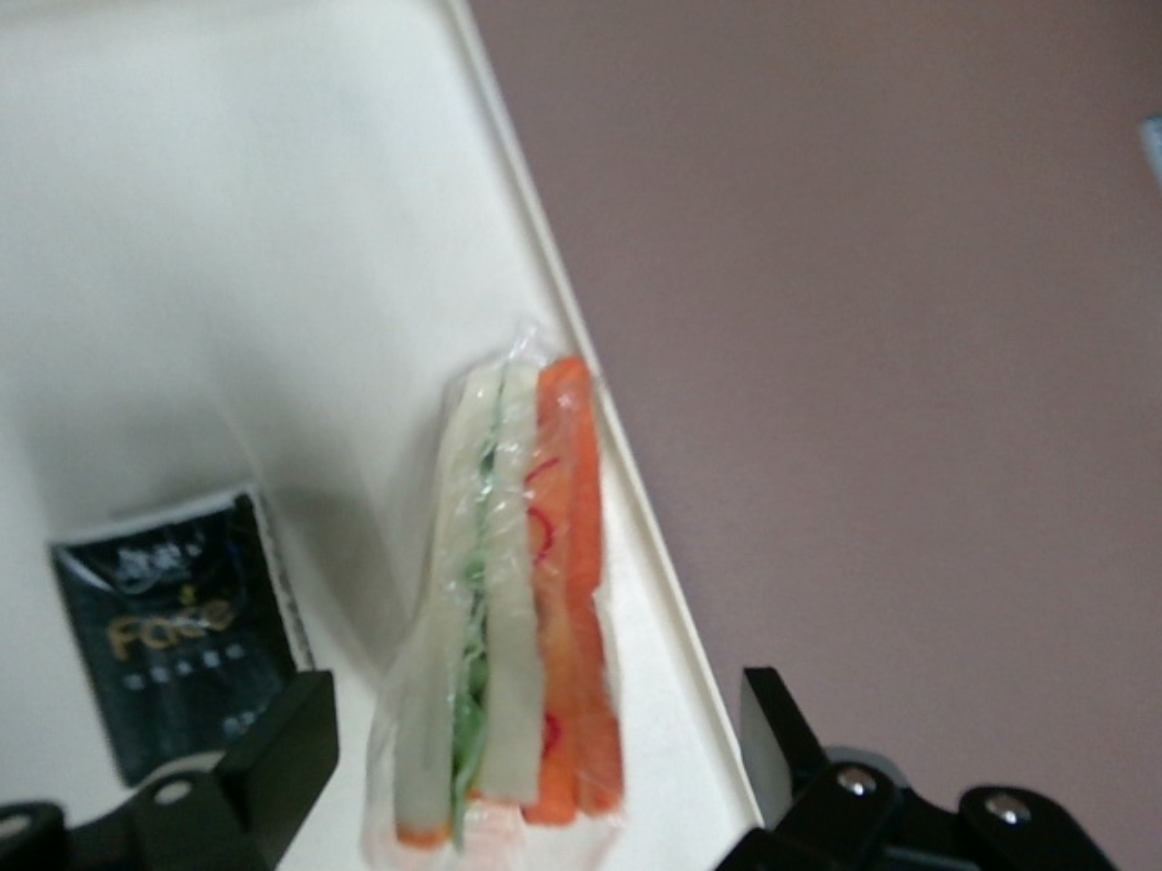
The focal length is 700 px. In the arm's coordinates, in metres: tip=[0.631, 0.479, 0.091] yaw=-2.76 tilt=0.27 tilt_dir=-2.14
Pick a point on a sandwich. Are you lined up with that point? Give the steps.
Sandwich: at (531, 710)
Where the gripper would land: (528, 642)
Error right in the picture ≈ 0.000 m
Error up in the picture ≈ -0.017 m
Picture right, in the arm's axes = (cos(yaw), sin(yaw)) = (cos(-2.76), sin(-2.76)) = (-0.928, -0.372)
Picture up, in the arm's axes = (-sin(yaw), cos(yaw)) = (0.372, -0.928)
Move = error right × picture right + error up × picture up = 0.000 × (-0.928, -0.372) + (-0.017) × (0.372, -0.928) = (-0.006, 0.016) m
Goal = tip + move = (0.631, 0.479) + (-0.006, 0.016) = (0.625, 0.495) m
Length of the move = √((-0.006)² + 0.016²) = 0.017 m
Lined up (within 0.02 m)? 0.017 < 0.02, so yes
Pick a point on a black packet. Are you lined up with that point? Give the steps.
Black packet: at (175, 628)
Where the gripper would land: (528, 642)
Error right in the picture ≈ -0.098 m
Error up in the picture ≈ 0.000 m
Picture right, in the arm's axes = (cos(yaw), sin(yaw)) = (cos(-2.76), sin(-2.76)) = (-0.928, -0.372)
Picture up, in the arm's axes = (-sin(yaw), cos(yaw)) = (0.372, -0.928)
Move = error right × picture right + error up × picture up = -0.098 × (-0.928, -0.372) + 0.000 × (0.372, -0.928) = (0.091, 0.036) m
Goal = tip + move = (0.631, 0.479) + (0.091, 0.036) = (0.722, 0.515) m
Length of the move = √(0.091² + 0.036²) = 0.098 m
Lined up (within 0.02 m)? 0.098 ≥ 0.02, so no
